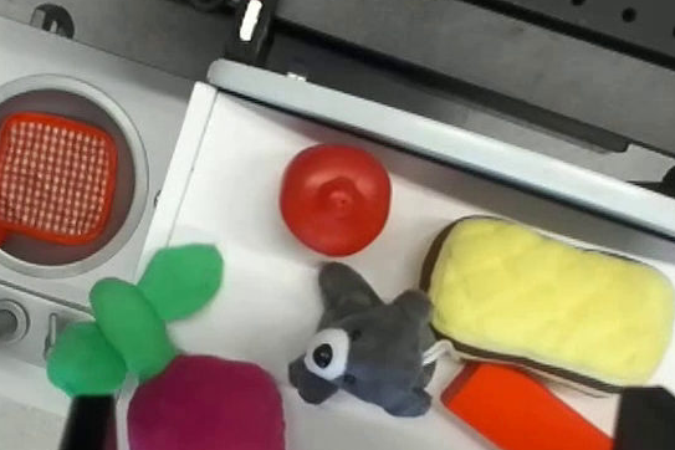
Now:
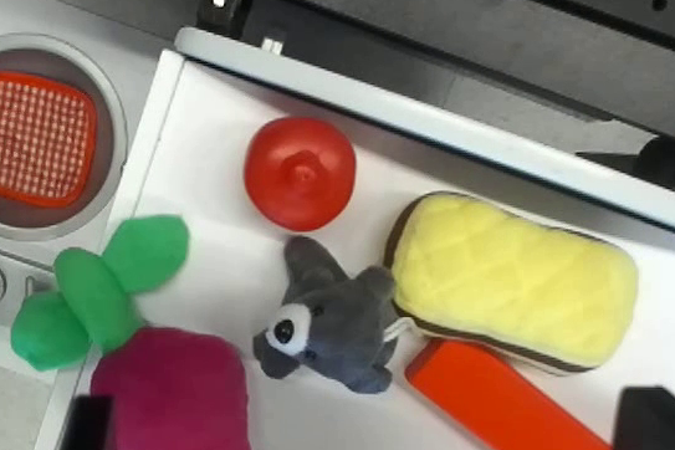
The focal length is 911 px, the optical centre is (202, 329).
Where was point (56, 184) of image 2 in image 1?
[77, 222]
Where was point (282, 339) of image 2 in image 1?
[321, 364]
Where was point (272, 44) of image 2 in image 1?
[297, 78]
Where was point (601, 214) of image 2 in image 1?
[634, 236]
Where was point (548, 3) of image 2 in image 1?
[570, 33]
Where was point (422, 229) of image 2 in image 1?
[458, 252]
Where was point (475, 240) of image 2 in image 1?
[512, 262]
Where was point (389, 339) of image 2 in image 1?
[428, 363]
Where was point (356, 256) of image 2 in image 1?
[391, 281]
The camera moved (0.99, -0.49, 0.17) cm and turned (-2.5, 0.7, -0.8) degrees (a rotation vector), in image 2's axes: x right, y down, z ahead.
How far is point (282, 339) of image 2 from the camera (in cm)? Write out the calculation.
In image 1: (321, 364)
Lens distortion: small
Corrected for the turn = (321, 364) rotated by (2.5, -0.7, 0.8) degrees = (309, 326)
Parallax in x = 309 − 282 = 27 px
Pixels from centre = 309 − 202 = 107 px
Depth = (focal length × move right − pixels from centre × move ahead) / parallax = (911 × 0.99 − 107 × 0.17) / 27 = (901.89 − 18.19) / 27 = 883.7 / 27 = 32.7 cm
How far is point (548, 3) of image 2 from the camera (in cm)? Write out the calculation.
In image 1: (570, 33)
Lens distortion: small
Corrected for the turn = (570, 33) rotated by (2.5, -0.7, 0.8) degrees = (567, -5)
Parallax in x = 567 − 548 = 19 px
Pixels from centre = 567 − 202 = 365 px
Depth = (focal length × move right − pixels from centre × move ahead) / parallax = (911 × 0.99 − 365 × 0.17) / 19 = (901.89 − 62.05) / 19 = 839.84 / 19 = 44.2 cm
